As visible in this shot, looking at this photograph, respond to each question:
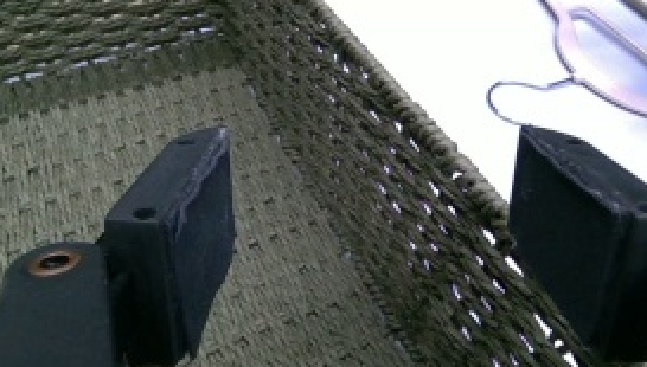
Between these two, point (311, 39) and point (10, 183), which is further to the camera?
point (10, 183)

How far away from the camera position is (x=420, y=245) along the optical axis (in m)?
0.196

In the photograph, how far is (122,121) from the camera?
0.329 m

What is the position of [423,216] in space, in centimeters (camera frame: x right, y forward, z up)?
(3.7, 18.8, -1.2)

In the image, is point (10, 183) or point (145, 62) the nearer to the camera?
point (10, 183)

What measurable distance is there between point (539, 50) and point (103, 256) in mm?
413

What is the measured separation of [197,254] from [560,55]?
40.1 centimetres

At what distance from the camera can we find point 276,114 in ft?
1.050

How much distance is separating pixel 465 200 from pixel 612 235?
0.281 feet

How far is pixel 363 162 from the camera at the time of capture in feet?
0.728

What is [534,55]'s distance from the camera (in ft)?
1.329

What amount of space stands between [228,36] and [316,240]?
0.182 meters

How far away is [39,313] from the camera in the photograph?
6.4cm

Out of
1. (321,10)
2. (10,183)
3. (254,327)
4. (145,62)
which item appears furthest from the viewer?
(145,62)

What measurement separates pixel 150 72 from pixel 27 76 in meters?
0.079

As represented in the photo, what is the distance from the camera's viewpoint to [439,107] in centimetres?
35.9

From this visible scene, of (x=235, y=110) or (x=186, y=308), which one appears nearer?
(x=186, y=308)

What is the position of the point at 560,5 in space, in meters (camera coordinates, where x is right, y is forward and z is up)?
(0.214, 0.450, 0.161)

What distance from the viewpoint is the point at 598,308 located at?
8.0cm

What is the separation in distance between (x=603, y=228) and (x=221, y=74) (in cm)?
31.9

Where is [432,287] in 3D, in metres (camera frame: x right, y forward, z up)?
(0.042, 0.198, -0.040)

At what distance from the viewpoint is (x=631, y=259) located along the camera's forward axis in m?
0.075

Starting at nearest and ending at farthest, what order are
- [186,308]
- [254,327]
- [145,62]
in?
1. [186,308]
2. [254,327]
3. [145,62]
